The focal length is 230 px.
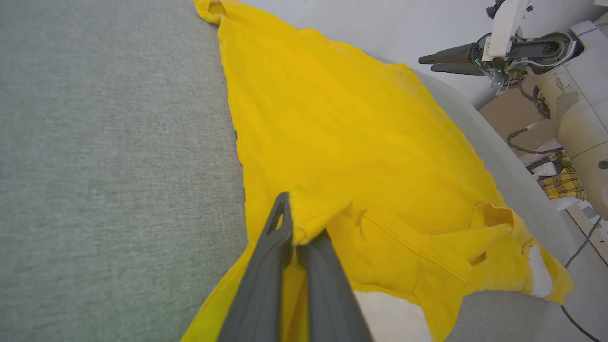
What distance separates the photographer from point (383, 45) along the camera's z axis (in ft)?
2.05

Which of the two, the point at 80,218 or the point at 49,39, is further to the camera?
the point at 49,39

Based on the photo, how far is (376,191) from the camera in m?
0.19

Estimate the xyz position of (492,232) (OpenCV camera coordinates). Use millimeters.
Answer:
(158, 57, 190)

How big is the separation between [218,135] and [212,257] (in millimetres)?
74

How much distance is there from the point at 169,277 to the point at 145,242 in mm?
19

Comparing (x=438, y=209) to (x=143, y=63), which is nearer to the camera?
(x=143, y=63)

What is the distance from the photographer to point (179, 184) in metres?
0.12

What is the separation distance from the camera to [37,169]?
100 mm

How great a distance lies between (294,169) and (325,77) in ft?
0.43

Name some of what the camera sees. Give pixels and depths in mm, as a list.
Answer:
- fabric (332, 119): 208 mm
- plaid cloth (563, 182): 953 mm

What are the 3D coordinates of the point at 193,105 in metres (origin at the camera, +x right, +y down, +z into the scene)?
(-0.073, -0.040, 0.156)

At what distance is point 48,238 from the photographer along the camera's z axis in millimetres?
89

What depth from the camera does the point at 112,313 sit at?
0.287 feet

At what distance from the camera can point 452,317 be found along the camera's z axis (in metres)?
0.13

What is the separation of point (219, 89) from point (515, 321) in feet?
1.09

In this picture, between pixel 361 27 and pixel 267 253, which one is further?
pixel 361 27

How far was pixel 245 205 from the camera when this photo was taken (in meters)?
0.13
